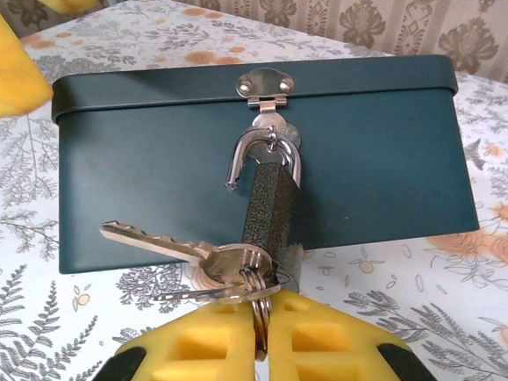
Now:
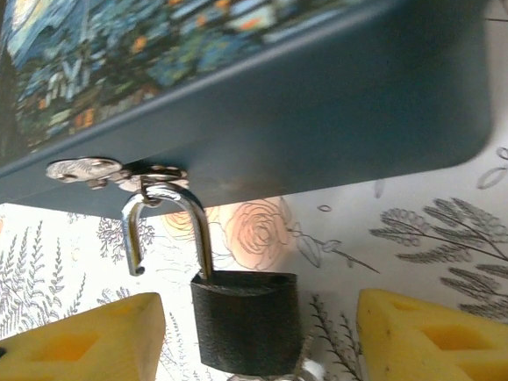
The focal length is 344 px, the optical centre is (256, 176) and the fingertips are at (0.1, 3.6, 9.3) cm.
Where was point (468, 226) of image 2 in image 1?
[384, 302]
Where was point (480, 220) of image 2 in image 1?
[388, 300]
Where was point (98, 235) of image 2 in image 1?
[119, 286]
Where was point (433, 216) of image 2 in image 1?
[371, 297]
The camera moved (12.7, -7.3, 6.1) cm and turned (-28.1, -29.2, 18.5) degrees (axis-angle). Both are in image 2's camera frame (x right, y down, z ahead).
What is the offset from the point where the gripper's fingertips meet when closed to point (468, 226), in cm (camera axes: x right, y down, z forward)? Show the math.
Same point in image 1: (384, 302)
Lens distortion: small
Corrected for the turn = (384, 302) rotated by (28.1, 29.2, -18.5) degrees = (672, 38)
Parallax in x = 672 - 468 = 204 px
Pixels from centre = 672 - 256 = 416 px
Depth = (focal length * move right - pixels from centre * move ahead) / parallax = (344 * 12.7 - 416 * 6.1) / 204 = (4368.8 - 2537.6) / 204 = 1831.2 / 204 = 9.0 cm
Right of the camera = (x - centre x) * depth / focal length = (468 - 256) * 9.0 / 344 = 5.5 cm
Down from the camera = (y - centre y) * depth / focal length = (226 - 176) * 9.0 / 344 = 1.3 cm
From the fingertips = (right, down, depth) - fingertips = (5.5, 1.3, 9.0) - (0.1, 3.6, 9.3) = (5.4, -2.3, -0.3) cm
Is that point where the fingertips would close? no
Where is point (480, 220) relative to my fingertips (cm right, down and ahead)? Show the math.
Same point in image 1: (388, 300)
Lens distortion: small
Corrected for the turn = (388, 300) rotated by (28.1, 29.2, -18.5) degrees = (681, 33)
Parallax in x = 681 - 480 = 201 px
Pixels from centre = 681 - 256 = 425 px
Depth = (focal length * move right - pixels from centre * move ahead) / parallax = (344 * 12.7 - 425 * 6.1) / 201 = (4368.8 - 2592.5) / 201 = 1776.3 / 201 = 8.8 cm
Right of the camera = (x - centre x) * depth / focal length = (480 - 256) * 8.8 / 344 = 5.7 cm
Down from the camera = (y - centre y) * depth / focal length = (220 - 176) * 8.8 / 344 = 1.1 cm
From the fingertips = (right, down, depth) - fingertips = (5.7, 1.1, 8.8) - (0.1, 3.6, 9.3) = (5.6, -2.5, -0.5) cm
Is that point where the fingertips would close? no
